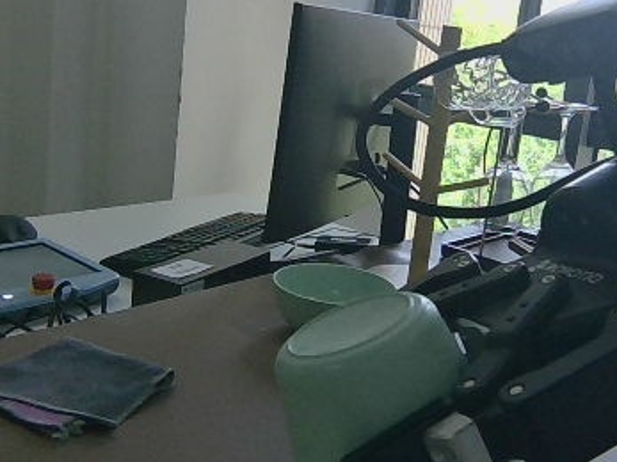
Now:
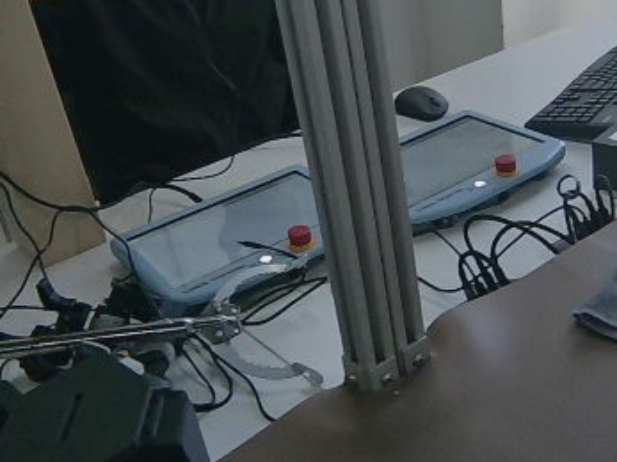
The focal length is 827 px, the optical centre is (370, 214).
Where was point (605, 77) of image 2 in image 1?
[200, 234]
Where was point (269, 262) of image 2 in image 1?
out of view
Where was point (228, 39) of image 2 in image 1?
out of view
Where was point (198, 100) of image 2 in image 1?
out of view
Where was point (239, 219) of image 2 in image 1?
out of view
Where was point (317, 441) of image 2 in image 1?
out of view
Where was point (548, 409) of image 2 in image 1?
out of view
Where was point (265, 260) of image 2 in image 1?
out of view
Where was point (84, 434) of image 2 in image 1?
out of view
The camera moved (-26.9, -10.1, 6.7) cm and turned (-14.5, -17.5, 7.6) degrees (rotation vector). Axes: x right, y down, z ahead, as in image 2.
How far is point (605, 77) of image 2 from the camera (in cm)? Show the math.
Same point in image 1: (200, 234)
Lens distortion: small
Without the rotation = (200, 234) rotated by (14.5, 17.5, -7.6) degrees = (445, 27)
Parallax in x = 445 − 605 = -160 px
Pixels from centre = 445 − 370 = 75 px
Depth = (focal length × move right − pixels from centre × move ahead) ÷ parallax = (827 × (-26.9) − 75 × 6.7) ÷ (-160) = (-22246.3 − 502.5) ÷ (-160) = -22748.8 ÷ (-160) = 142.2 cm
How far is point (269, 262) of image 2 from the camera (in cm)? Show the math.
Same point in image 1: out of view, so can't triangulate
Estimated depth ≈ 97.9 cm
